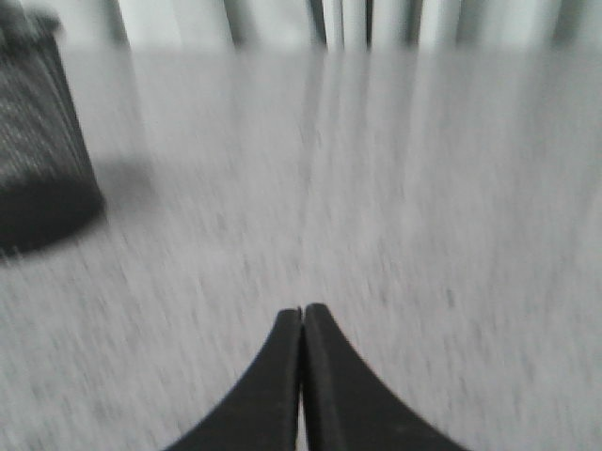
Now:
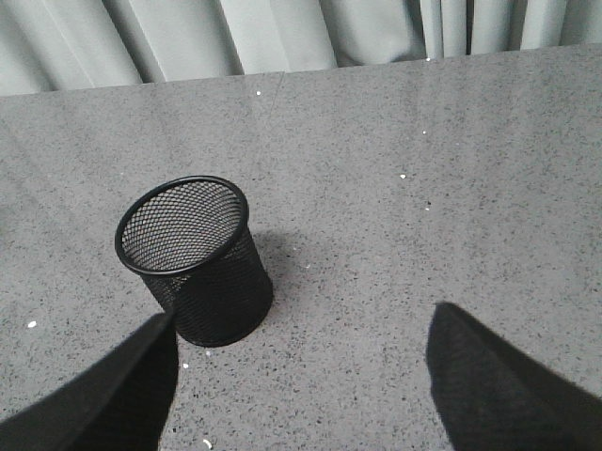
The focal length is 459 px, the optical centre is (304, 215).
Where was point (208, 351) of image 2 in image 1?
out of view
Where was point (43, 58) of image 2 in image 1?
out of view
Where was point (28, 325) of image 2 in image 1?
out of view
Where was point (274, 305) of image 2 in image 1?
[103, 224]
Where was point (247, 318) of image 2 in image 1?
[54, 220]
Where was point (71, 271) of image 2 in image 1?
out of view
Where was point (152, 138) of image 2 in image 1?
hidden
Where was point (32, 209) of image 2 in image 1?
out of view
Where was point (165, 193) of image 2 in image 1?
out of view
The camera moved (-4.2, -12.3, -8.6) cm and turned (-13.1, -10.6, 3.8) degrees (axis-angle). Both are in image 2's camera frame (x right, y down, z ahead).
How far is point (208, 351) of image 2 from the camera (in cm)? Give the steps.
In image 1: out of view, so can't triangulate
Depth by eye ≈ 34.4 cm
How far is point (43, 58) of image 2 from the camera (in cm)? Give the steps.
In image 1: out of view, so can't triangulate
Depth by eye ≈ 70.0 cm
